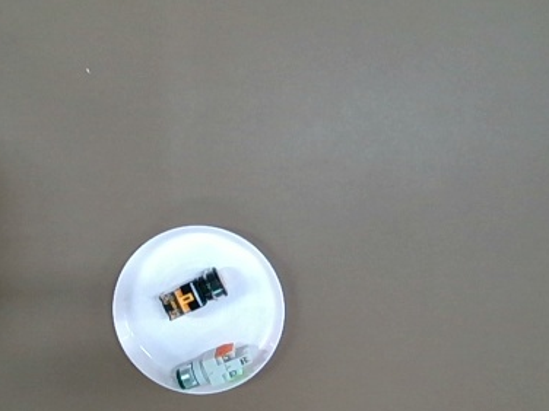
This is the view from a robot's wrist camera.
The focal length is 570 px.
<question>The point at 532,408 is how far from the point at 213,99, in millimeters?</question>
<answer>~490 mm.</answer>
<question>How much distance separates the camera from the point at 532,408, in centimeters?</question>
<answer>~62.0 cm.</answer>
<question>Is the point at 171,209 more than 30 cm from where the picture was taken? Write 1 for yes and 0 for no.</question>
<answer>1</answer>
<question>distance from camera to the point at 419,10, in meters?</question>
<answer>~0.611 m.</answer>
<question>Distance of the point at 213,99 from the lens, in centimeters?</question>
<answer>~60.9 cm.</answer>
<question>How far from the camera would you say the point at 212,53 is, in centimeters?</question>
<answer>~60.8 cm.</answer>
